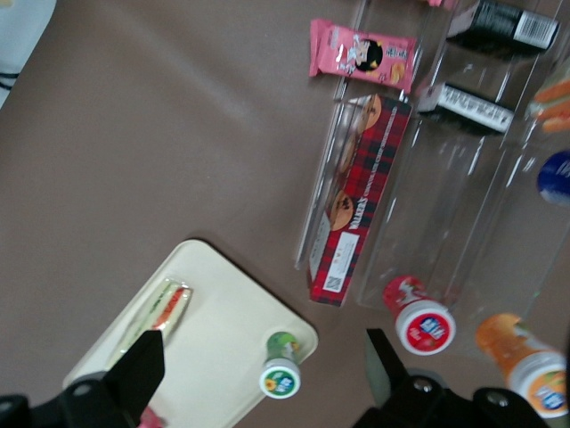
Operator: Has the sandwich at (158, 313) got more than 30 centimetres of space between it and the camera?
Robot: yes
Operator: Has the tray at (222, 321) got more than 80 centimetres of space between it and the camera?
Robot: no
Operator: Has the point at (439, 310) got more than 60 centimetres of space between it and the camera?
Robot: no
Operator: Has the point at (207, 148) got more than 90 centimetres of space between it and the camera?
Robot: no
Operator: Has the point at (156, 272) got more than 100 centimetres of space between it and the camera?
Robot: no
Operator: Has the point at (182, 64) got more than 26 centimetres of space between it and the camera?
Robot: yes
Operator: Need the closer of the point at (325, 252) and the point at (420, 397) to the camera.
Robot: the point at (420, 397)
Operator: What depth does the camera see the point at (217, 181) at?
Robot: approx. 47.9 centimetres
